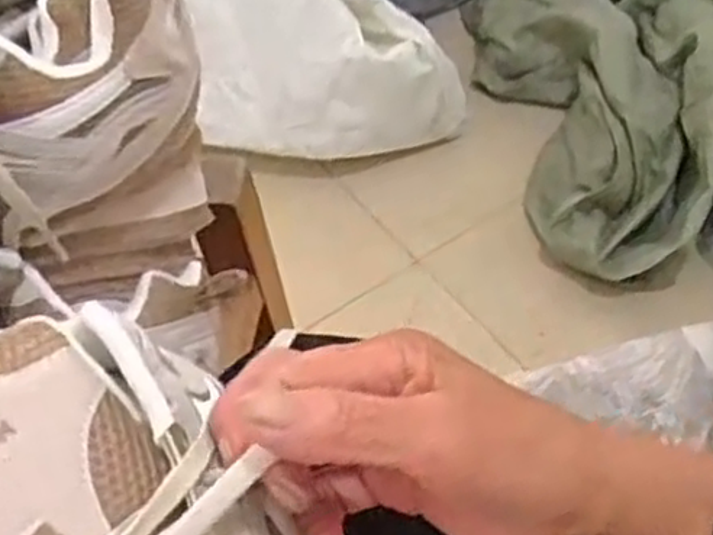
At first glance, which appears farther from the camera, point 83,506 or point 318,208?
point 318,208

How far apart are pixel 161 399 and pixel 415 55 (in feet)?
2.788

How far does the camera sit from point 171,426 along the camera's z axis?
0.297 m

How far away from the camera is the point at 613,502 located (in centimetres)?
27.1

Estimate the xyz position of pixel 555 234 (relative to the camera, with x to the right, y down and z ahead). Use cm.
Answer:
(21.7, -3.7, 99.5)

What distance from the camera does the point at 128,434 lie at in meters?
0.298

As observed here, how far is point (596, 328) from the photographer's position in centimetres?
99.1

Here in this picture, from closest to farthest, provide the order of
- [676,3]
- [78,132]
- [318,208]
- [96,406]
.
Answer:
[96,406] < [78,132] < [676,3] < [318,208]

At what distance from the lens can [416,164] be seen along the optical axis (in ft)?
3.798

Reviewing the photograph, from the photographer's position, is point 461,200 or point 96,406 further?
point 461,200

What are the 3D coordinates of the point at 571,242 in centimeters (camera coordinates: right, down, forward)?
(23.2, -2.7, 98.6)

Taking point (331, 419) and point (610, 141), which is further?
point (610, 141)

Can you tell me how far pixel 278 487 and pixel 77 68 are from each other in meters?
0.211

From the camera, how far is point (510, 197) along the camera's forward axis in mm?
1111

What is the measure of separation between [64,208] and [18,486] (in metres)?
0.165

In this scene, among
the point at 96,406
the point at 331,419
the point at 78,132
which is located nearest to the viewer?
the point at 331,419

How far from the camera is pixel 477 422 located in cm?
26.1

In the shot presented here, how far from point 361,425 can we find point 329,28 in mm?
873

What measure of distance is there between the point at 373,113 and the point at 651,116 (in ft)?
1.069

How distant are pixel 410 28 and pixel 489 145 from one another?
172 mm

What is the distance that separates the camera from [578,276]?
1.020 meters

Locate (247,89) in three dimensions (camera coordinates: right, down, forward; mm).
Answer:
(-128, -214, 1149)

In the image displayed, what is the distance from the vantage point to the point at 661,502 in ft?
0.895
